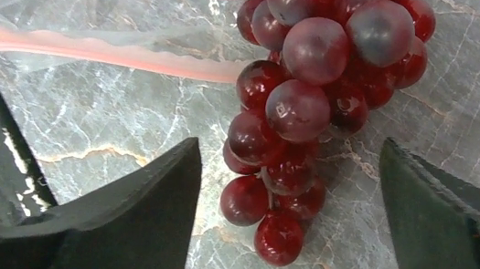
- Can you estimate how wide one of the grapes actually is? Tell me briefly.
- 0.019 m or so.
